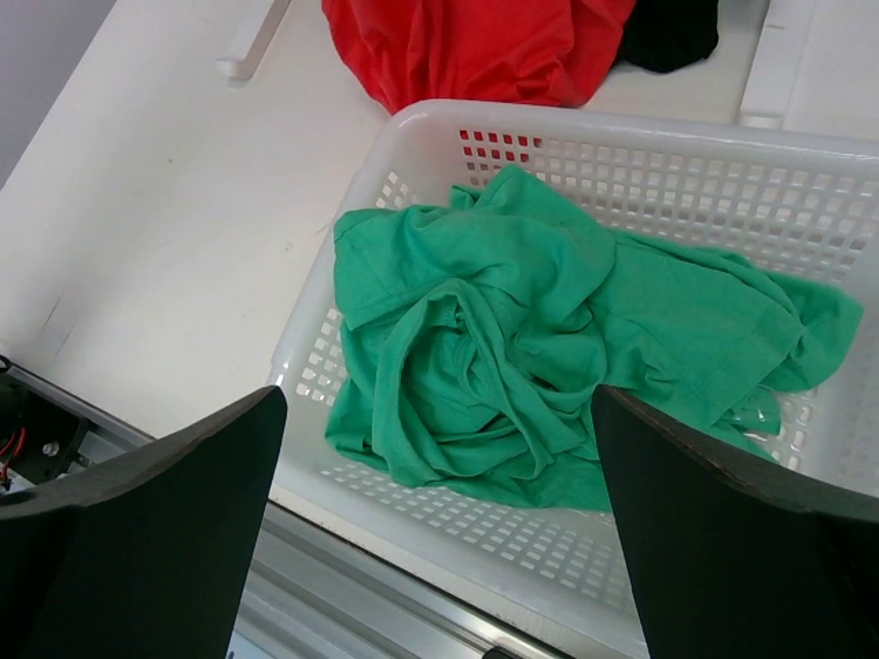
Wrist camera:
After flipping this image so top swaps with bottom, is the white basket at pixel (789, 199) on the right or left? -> Right
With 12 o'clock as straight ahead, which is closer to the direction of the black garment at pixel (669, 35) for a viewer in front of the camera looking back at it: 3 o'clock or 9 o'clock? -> 9 o'clock
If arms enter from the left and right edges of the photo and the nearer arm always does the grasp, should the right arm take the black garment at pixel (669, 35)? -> Yes
